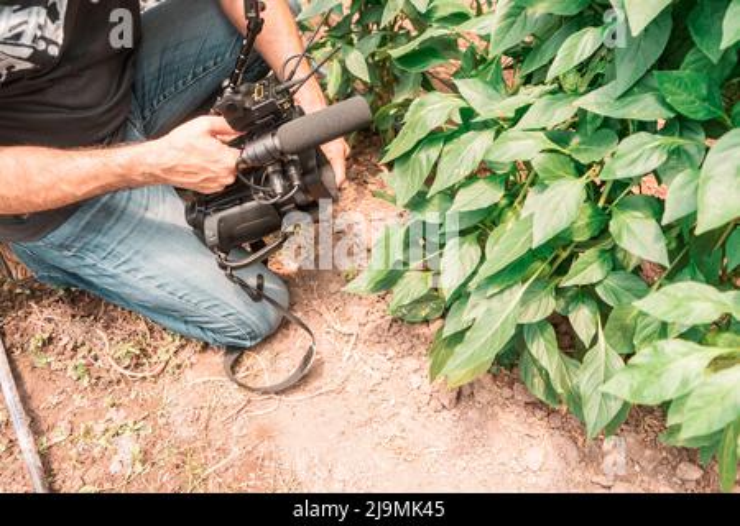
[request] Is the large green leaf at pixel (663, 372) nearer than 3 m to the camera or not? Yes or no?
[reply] Yes
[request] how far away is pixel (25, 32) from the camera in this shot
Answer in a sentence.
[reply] Along the camera's viewing axis, pixel (25, 32) is 1.54 m out.
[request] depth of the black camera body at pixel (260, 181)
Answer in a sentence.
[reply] Relative to the camera, the black camera body at pixel (260, 181) sits at a depth of 1.58 m.
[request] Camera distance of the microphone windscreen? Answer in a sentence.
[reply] The camera's distance to the microphone windscreen comes out to 1.46 m.
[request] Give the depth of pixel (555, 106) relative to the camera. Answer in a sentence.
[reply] In this image, the depth of pixel (555, 106) is roughly 1.36 m.
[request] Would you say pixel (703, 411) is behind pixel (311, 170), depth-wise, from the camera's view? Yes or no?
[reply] No
